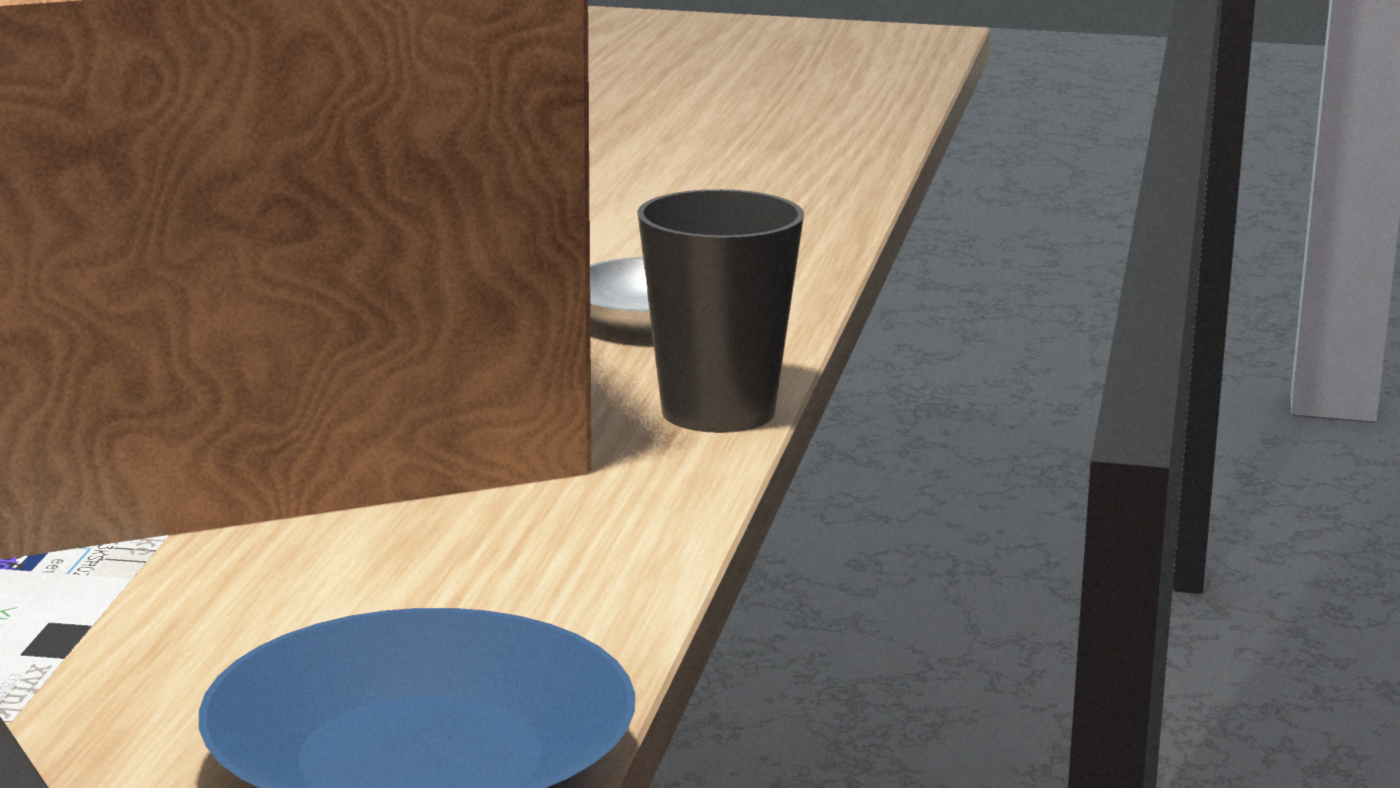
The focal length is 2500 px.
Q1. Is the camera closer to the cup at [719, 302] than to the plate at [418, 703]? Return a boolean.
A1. False

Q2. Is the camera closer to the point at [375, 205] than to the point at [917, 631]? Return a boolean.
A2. True

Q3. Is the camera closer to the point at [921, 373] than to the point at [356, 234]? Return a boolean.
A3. False

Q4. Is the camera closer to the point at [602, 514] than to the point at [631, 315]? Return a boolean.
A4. True

